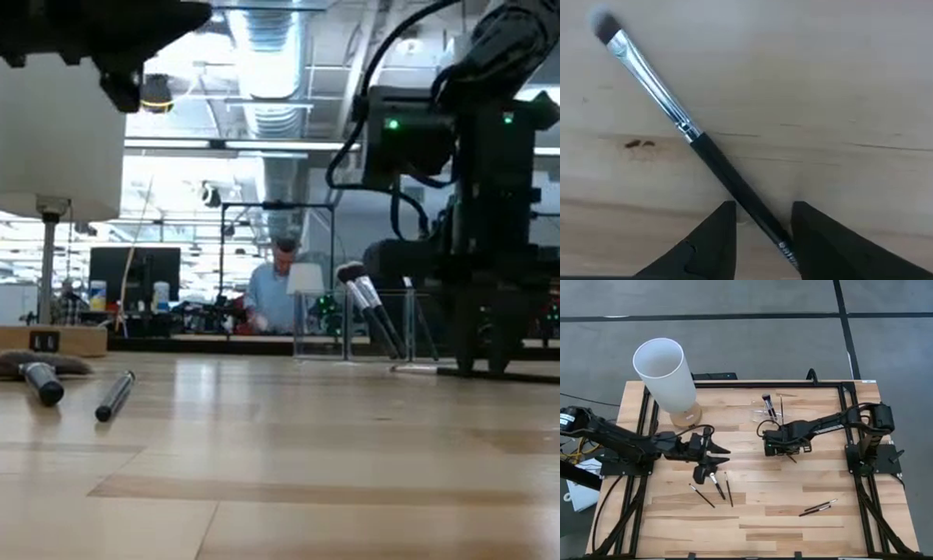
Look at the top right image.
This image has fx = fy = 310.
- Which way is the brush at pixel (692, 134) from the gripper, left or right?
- left
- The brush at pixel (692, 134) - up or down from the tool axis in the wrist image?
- up
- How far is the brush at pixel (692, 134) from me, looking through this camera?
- 104 millimetres
